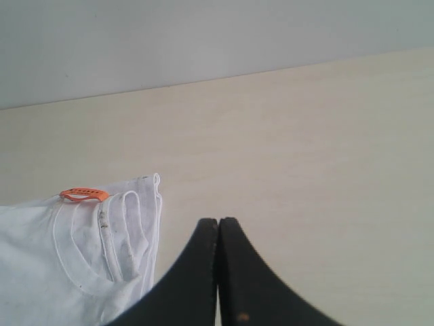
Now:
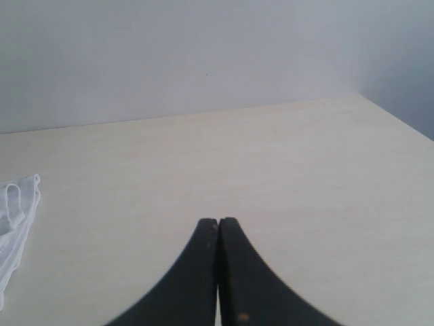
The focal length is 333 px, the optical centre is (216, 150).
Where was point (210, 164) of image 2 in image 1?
[394, 163]
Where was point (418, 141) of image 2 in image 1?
out of view
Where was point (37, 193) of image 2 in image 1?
[158, 198]
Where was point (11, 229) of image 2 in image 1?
[134, 270]
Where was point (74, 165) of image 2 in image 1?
[196, 151]
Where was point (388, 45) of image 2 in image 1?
out of view
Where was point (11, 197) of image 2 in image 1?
[130, 207]
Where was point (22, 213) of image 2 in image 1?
[144, 239]
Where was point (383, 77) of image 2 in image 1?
out of view
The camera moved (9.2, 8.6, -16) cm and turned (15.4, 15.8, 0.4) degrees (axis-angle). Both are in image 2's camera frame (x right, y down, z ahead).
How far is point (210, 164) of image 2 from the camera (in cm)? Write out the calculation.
Match in image 1: (394, 163)
Lens distortion: small
Without the rotation = (394, 163) rotated by (-15.4, -15.8, -0.4) degrees = (294, 249)
Disparity in y = 249 - 164 = 85 px
Pixels from centre = 249 - 150 = 99 px
Depth = (focal length * move down - pixels from centre * move ahead) / disparity = (333 * 8.6 - 99 * (-16)) / 85 = (2863.8 - (-1584)) / 85 = 4447.8 / 85 = 52.3 cm
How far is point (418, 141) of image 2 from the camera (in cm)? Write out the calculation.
Match in image 1: out of view, so can't triangulate
Depth ~ 55.6 cm
